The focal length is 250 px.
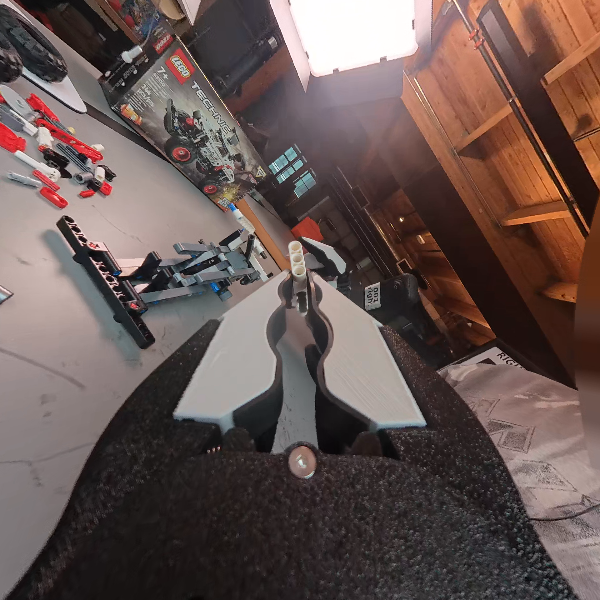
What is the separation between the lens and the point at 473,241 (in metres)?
3.85

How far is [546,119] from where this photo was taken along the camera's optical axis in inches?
85.63

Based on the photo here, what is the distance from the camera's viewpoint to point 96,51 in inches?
61.30

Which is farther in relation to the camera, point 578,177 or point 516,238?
point 516,238

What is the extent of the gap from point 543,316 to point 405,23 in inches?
190.55

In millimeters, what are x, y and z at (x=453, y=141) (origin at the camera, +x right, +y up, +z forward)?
(2205, 2281, 3621)

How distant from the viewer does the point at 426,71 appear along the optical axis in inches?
136.10

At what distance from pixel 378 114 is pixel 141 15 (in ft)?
10.79

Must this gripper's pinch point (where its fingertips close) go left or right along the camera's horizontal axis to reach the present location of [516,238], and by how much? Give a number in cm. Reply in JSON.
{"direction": "right", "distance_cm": 323.7}

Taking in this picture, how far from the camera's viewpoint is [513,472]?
25.5 centimetres

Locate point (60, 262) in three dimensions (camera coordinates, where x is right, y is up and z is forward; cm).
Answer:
(-15.0, 2.3, 15.8)

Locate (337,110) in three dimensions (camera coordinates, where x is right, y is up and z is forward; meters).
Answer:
(0.614, 3.143, 4.175)

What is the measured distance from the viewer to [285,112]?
4114 mm

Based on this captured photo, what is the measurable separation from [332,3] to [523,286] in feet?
15.57

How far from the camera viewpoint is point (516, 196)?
3571 millimetres

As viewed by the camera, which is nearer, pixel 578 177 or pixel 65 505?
pixel 65 505

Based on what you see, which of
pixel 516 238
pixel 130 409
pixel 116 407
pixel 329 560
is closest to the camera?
pixel 329 560

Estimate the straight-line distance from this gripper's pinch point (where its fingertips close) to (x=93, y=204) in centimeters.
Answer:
20.0

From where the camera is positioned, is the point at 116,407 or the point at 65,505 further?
the point at 116,407

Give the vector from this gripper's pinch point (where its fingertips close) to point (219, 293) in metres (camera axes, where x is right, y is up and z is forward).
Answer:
(-0.101, -0.006, 0.163)

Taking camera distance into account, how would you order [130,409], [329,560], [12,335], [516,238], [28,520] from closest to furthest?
[329,560], [130,409], [28,520], [12,335], [516,238]

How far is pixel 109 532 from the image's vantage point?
0.04m

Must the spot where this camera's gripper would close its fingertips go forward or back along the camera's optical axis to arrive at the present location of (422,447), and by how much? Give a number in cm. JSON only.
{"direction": "back", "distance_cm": 9.5}

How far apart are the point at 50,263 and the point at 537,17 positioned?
377.2cm

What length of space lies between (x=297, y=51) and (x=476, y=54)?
11.854 feet

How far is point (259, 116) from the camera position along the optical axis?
151.77 inches

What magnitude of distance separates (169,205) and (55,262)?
228 millimetres
